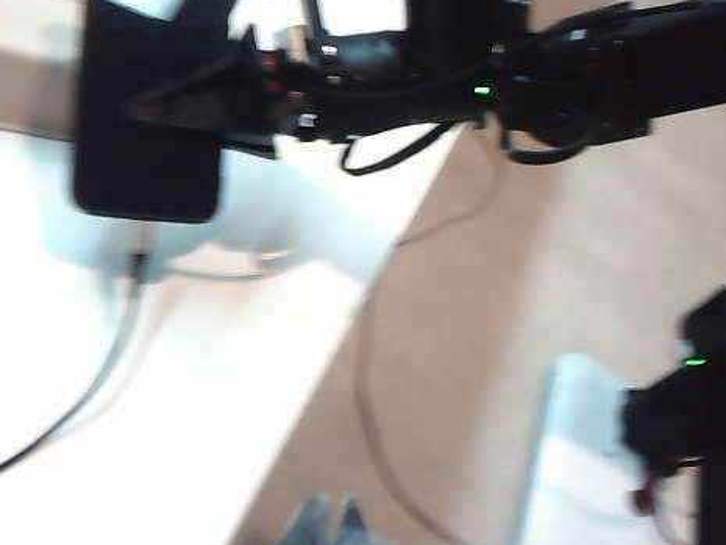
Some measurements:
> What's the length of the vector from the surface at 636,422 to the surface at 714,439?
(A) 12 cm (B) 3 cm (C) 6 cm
(C)
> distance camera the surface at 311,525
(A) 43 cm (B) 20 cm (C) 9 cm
(C)
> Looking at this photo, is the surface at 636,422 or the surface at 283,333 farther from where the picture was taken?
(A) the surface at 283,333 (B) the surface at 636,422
(B)
